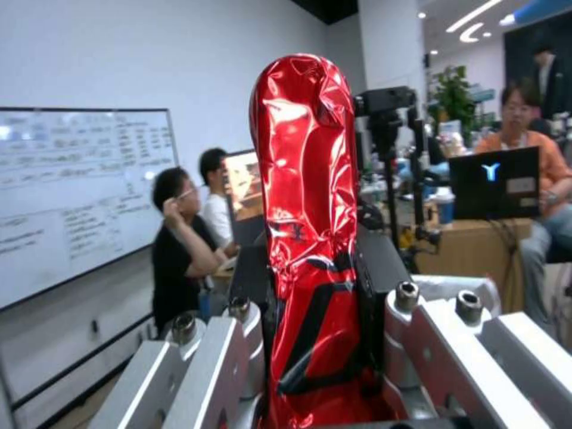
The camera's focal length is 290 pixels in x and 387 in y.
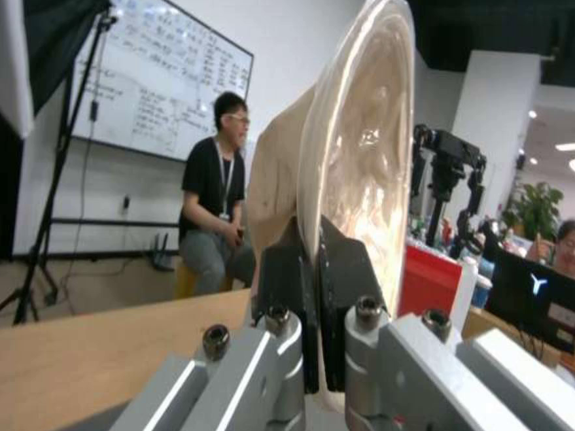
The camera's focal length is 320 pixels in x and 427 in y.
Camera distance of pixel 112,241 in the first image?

~233 cm

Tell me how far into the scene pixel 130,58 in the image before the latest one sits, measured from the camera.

~257 cm

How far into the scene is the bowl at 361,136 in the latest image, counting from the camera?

~20 cm

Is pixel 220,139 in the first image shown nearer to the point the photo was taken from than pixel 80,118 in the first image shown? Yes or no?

no

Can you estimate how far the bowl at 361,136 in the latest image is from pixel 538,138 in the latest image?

~612 cm

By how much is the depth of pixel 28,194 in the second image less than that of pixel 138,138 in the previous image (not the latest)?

37 cm

